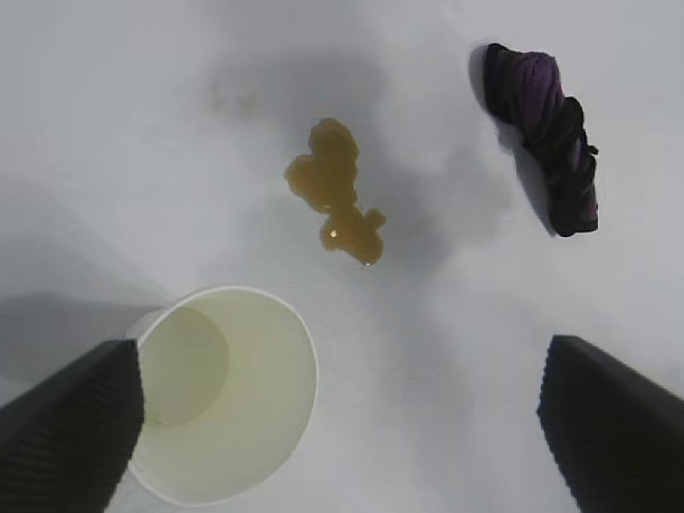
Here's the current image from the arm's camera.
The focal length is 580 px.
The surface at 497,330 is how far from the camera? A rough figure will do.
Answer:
34 centimetres.
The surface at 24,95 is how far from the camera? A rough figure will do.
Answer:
22 centimetres.
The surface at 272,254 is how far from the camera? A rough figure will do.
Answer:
27 centimetres.
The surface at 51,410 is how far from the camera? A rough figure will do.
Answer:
9 centimetres.
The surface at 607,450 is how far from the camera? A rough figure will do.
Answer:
10 centimetres.
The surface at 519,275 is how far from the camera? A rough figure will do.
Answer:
35 centimetres.
